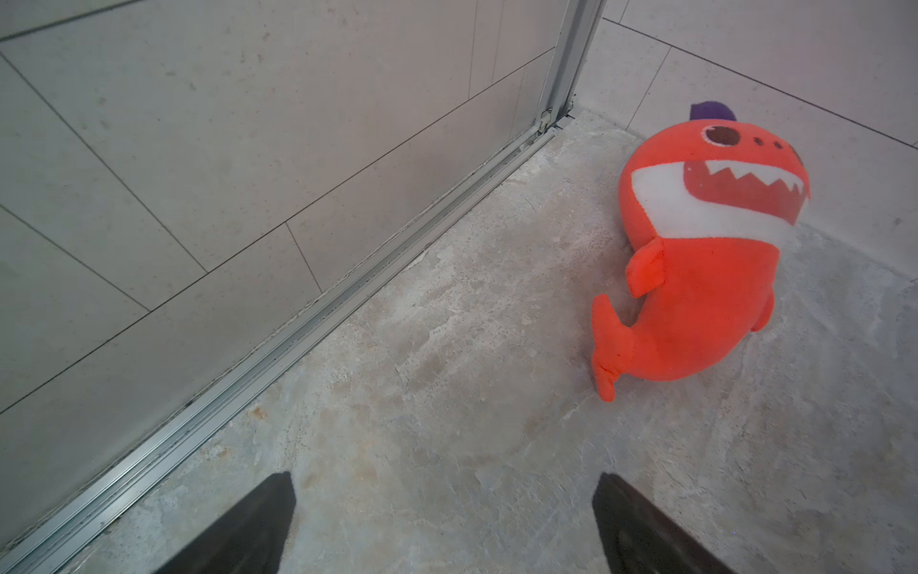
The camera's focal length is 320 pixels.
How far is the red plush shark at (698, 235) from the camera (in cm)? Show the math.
Physical size ≈ 18.1 cm
Opposite edges: (652, 380), (736, 121)
Apparent size = √((736 − 652)² + (380 − 121)²) = 272 px
Depth = focal length × physical size / apparent size = 320 × 18.1 / 272 = 21.3 cm
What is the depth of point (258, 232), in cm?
20.9
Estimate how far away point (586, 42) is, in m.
0.367
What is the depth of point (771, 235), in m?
0.199
